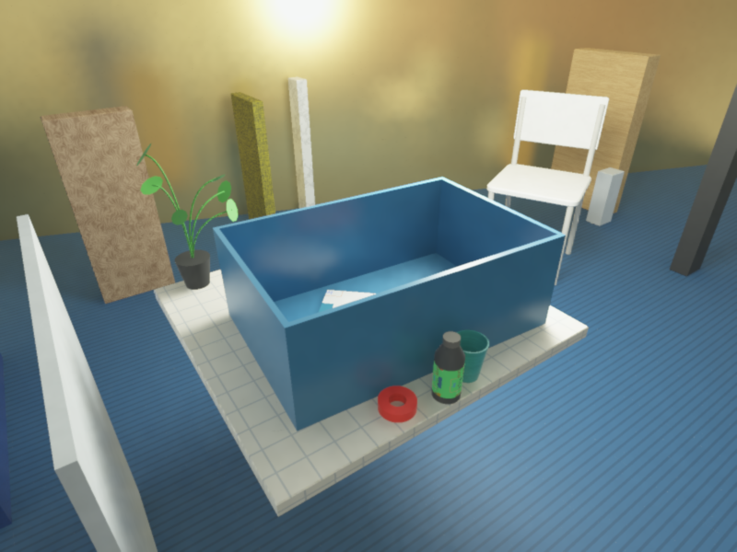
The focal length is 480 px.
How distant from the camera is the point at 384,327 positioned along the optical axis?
0.820 m

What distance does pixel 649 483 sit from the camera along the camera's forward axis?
58.59 inches

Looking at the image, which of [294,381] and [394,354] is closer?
[294,381]

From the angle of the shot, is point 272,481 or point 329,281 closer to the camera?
point 272,481

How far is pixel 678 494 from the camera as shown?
145.5cm

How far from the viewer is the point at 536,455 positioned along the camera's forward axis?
1.578 metres

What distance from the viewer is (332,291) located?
1.179m

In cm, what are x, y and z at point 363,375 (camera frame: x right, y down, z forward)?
(-0.9, 17.5, 84.7)

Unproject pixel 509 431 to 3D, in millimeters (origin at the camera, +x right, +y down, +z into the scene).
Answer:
(486, 537, 1663)

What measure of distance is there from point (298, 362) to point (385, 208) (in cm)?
56.2

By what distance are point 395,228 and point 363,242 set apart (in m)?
0.097

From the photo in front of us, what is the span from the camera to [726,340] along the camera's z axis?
2.079 m

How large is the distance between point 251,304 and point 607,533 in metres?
1.207

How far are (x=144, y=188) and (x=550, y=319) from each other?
0.956m

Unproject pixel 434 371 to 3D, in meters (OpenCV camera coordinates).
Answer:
(0.117, 0.170, 0.861)

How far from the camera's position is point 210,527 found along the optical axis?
4.513 ft

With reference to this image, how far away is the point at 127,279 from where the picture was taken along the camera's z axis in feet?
7.729

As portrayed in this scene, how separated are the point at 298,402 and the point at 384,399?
6.20 inches

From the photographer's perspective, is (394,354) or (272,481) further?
(394,354)

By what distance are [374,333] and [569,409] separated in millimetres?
1239

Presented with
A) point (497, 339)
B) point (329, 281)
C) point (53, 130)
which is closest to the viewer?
point (497, 339)

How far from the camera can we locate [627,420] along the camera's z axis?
66.99 inches

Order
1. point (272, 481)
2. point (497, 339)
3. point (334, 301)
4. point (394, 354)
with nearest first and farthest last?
point (272, 481)
point (394, 354)
point (497, 339)
point (334, 301)
